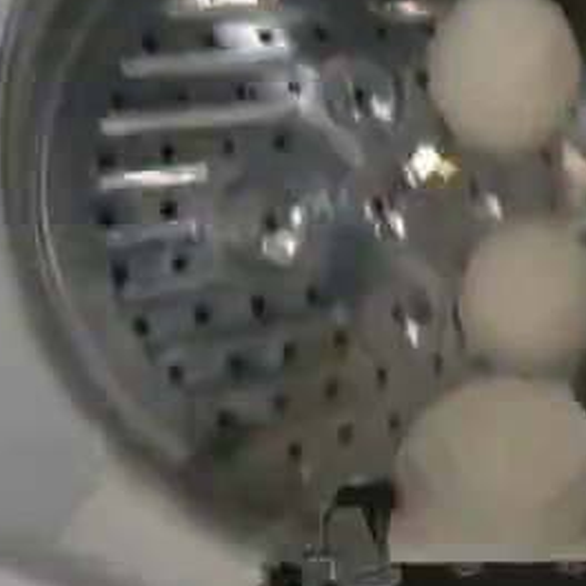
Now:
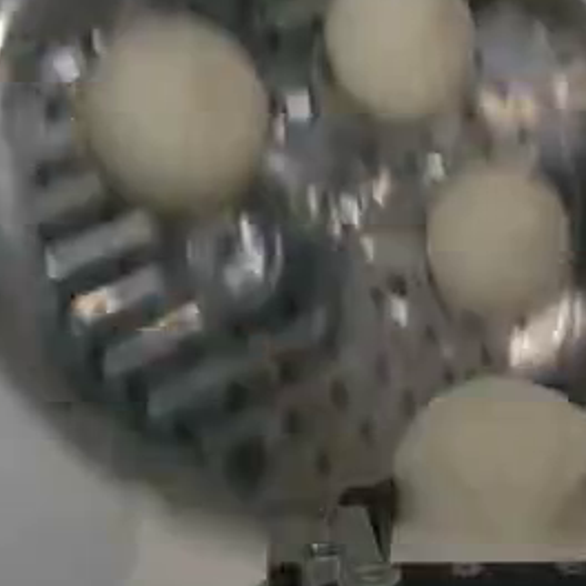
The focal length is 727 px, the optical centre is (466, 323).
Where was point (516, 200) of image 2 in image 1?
[562, 260]
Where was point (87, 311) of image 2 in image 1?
[121, 238]
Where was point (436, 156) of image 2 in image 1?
[494, 198]
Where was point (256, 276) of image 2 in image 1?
[289, 256]
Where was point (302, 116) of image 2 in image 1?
[384, 116]
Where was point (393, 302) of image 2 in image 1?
[410, 323]
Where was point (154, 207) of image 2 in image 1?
[214, 161]
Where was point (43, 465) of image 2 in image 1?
[36, 356]
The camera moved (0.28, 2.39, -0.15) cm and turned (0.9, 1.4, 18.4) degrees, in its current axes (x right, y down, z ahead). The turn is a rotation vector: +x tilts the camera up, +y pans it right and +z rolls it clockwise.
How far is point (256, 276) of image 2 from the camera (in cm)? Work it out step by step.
Match in image 1: (289, 256)
Lens distortion: small
Without the rotation = (289, 256) rotated by (-0.9, -1.4, -18.4) degrees = (260, 329)
Disparity in y = 329 − 276 = 53 px
Pixels from centre = 329 − 323 = 6 px
Depth = (focal length × move down − pixels from centre × move ahead) ÷ disparity = (727 × 2.39 − 6 × (-0.15)) ÷ 53 = (1737.53 − (-0.9)) ÷ 53 = 1738.43 ÷ 53 = 32.8 cm
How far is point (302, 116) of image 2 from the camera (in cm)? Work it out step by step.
Match in image 1: (384, 116)
Lens distortion: small
Without the rotation = (384, 116) rotated by (-0.9, -1.4, -18.4) degrees = (307, 167)
Disparity in y = 167 − 116 = 51 px
Pixels from centre = 167 − 323 = -156 px
Depth = (focal length × move down − pixels from centre × move ahead) ÷ disparity = (727 × 2.39 − (-156) × (-0.15)) ÷ 51 = (1737.53 − 23.4) ÷ 51 = 1714.13 ÷ 51 = 33.6 cm
